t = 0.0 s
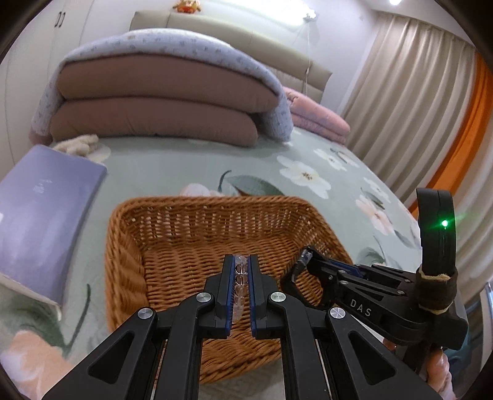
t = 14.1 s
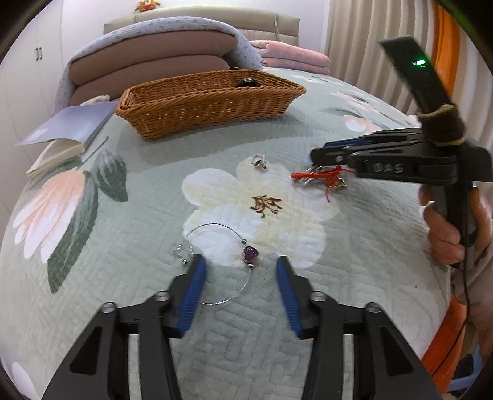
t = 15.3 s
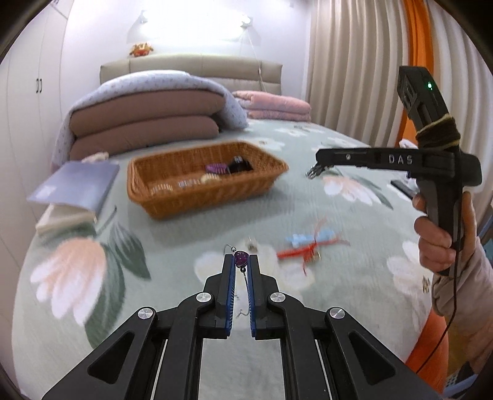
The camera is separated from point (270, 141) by 0.760m.
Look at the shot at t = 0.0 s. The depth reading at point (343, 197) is 0.549m.
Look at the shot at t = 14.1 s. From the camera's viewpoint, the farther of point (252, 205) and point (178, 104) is point (178, 104).
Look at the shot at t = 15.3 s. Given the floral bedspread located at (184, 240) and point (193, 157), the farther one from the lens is point (193, 157).
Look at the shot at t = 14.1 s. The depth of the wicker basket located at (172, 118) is 0.214m.
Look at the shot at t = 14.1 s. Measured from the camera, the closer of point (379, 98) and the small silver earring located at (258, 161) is the small silver earring located at (258, 161).
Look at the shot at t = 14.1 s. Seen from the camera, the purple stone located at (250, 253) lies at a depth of 0.126m.
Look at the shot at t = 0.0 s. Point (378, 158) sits 1.502m from the camera.
